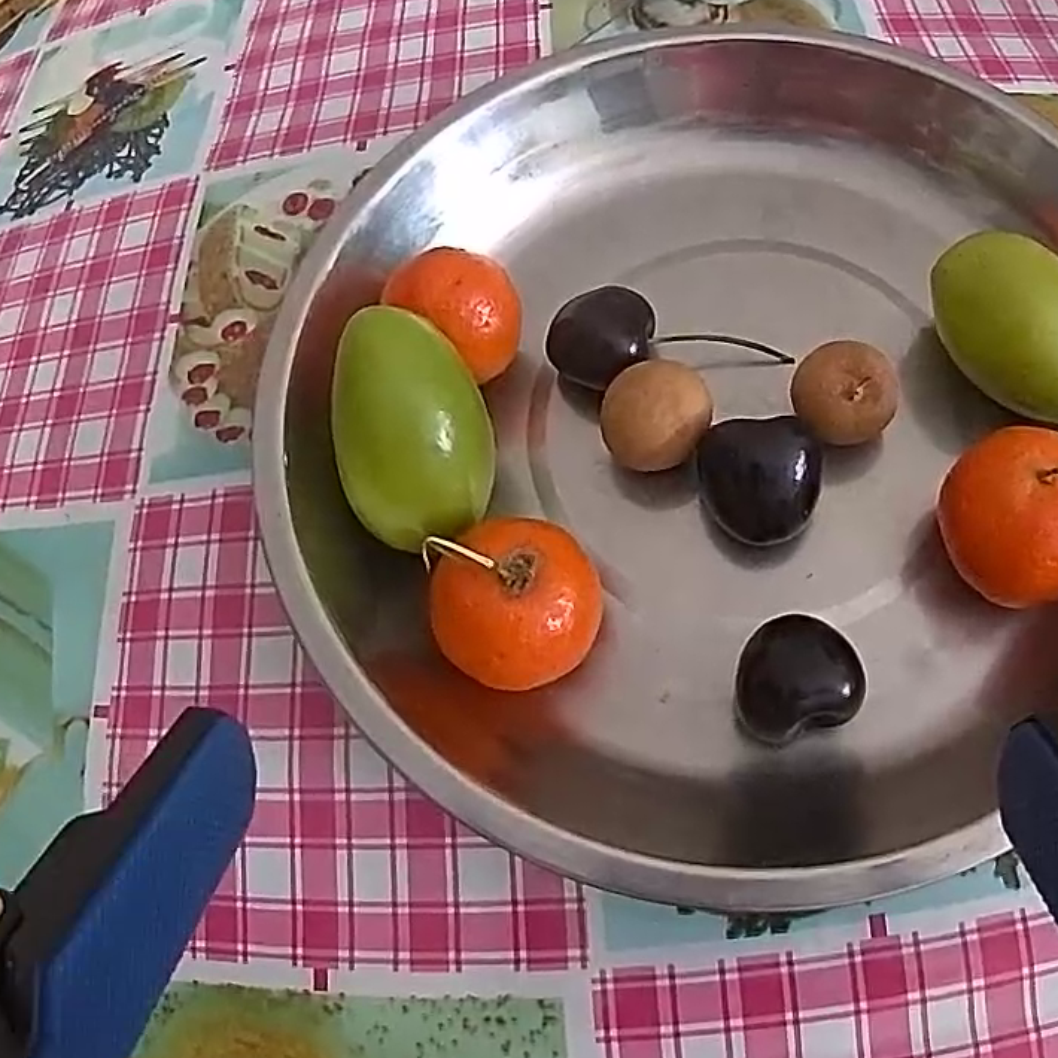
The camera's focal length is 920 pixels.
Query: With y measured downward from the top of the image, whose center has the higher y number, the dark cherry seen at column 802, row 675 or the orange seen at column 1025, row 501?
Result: the dark cherry
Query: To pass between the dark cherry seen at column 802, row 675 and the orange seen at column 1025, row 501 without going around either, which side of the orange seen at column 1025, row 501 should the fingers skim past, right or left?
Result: left
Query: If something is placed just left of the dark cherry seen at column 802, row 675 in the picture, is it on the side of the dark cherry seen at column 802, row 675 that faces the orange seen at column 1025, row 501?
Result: no
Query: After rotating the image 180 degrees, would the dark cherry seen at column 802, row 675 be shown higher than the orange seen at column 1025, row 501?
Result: yes
